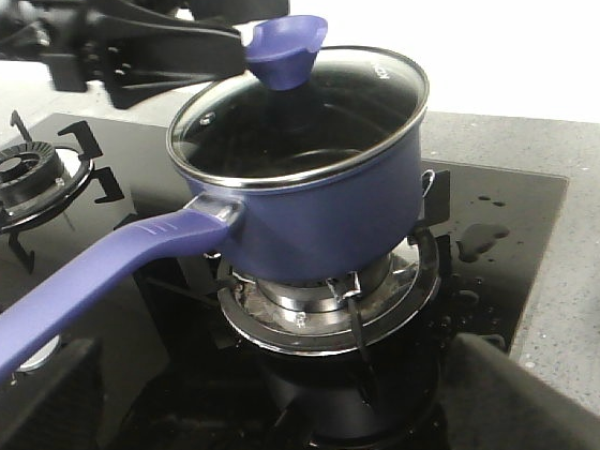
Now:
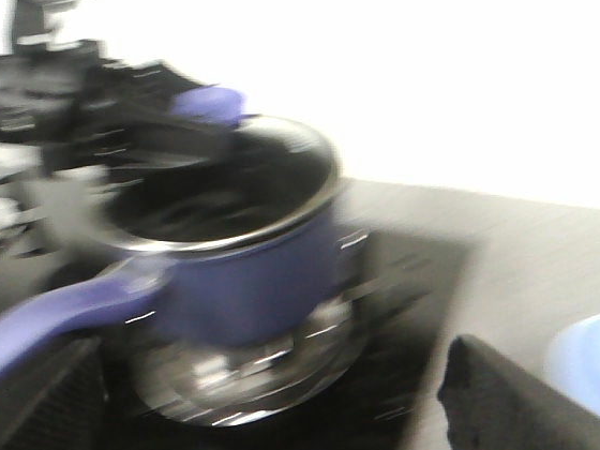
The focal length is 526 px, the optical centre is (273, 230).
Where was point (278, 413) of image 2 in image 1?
[355, 349]
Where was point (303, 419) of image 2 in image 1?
[379, 357]
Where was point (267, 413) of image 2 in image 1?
[346, 348]
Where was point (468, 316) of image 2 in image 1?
[561, 258]
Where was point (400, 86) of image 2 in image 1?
[483, 9]
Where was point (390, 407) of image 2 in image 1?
hidden
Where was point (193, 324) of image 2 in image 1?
[268, 260]
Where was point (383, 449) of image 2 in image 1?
hidden
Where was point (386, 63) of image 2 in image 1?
out of view
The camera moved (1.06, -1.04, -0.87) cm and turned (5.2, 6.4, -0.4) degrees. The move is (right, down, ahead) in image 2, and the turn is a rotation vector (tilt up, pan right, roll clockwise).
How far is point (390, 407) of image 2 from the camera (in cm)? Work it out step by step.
In image 1: hidden, so can't triangulate
Estimated depth ≈ 36.6 cm
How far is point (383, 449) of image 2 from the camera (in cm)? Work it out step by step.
In image 1: hidden, so can't triangulate
Estimated depth ≈ 34.1 cm
